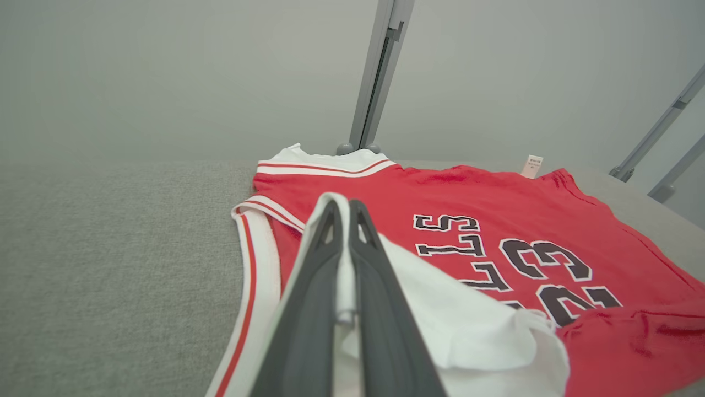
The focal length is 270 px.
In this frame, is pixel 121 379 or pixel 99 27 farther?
pixel 99 27

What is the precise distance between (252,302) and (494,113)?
0.722 meters

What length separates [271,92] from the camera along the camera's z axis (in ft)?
1.671

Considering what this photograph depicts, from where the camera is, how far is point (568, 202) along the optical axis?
33.5cm

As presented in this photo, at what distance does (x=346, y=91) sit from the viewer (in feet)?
1.798

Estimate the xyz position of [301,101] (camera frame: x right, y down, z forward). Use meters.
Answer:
(-0.102, -0.181, 0.536)

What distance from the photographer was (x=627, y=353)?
0.163 m

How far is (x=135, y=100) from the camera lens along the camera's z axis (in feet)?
1.486

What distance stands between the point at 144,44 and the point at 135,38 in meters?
0.012

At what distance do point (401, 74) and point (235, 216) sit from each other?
0.477 meters

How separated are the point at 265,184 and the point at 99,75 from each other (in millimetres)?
411

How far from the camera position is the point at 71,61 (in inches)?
15.51

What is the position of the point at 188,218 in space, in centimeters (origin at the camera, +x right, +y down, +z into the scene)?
(-12.7, 2.0, 20.7)

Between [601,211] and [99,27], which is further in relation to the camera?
[99,27]

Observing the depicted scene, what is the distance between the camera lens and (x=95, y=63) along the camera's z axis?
0.405m

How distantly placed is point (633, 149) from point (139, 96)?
1.483 metres

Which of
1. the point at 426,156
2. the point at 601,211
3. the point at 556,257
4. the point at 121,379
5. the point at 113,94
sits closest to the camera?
the point at 121,379

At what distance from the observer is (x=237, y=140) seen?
0.548 metres

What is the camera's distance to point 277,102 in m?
0.524

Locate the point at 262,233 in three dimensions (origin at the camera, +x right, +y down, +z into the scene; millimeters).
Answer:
(-67, 31, 201)

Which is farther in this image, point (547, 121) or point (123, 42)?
point (547, 121)

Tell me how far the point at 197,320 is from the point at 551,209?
1.189 ft

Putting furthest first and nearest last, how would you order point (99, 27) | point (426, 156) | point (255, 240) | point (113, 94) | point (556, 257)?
1. point (426, 156)
2. point (113, 94)
3. point (99, 27)
4. point (556, 257)
5. point (255, 240)
